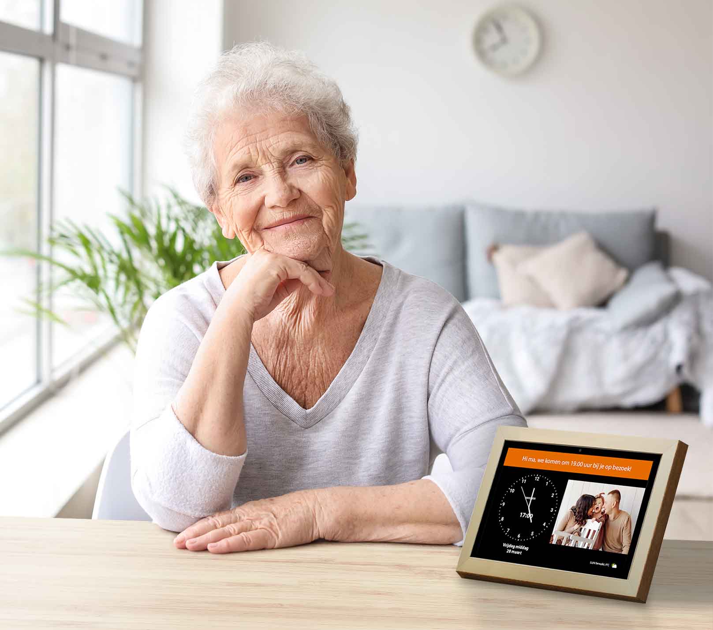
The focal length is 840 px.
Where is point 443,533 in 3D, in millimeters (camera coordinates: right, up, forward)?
(108, -269, 1035)

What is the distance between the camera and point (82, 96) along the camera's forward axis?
3.36 meters

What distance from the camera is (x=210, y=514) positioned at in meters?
1.06

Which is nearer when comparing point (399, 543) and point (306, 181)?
point (399, 543)

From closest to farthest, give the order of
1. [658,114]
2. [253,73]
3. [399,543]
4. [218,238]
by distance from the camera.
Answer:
[399,543] → [253,73] → [218,238] → [658,114]

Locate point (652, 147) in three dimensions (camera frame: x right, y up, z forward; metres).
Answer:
(1.79, 1.02, 5.09)

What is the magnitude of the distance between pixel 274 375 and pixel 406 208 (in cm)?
359

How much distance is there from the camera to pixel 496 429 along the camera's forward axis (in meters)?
1.18

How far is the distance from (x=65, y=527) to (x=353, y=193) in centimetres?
70

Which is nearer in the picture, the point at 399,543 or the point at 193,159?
the point at 399,543

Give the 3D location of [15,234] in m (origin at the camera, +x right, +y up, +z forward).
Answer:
(-1.07, 0.25, 2.64)

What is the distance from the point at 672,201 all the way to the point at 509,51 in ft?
4.41

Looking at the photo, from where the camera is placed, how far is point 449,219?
4781 mm

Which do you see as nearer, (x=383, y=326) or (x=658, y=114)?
(x=383, y=326)

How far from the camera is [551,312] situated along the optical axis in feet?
13.5

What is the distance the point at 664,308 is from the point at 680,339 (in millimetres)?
189

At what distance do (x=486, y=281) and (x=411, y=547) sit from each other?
3.75m

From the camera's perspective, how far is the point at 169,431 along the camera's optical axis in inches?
42.4

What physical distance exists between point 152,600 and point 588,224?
428 cm

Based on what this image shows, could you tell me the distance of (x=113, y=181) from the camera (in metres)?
3.90

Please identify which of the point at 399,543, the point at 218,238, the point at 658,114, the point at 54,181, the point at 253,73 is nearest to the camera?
the point at 399,543

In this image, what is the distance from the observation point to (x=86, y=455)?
8.11 feet

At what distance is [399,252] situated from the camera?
4.71 meters
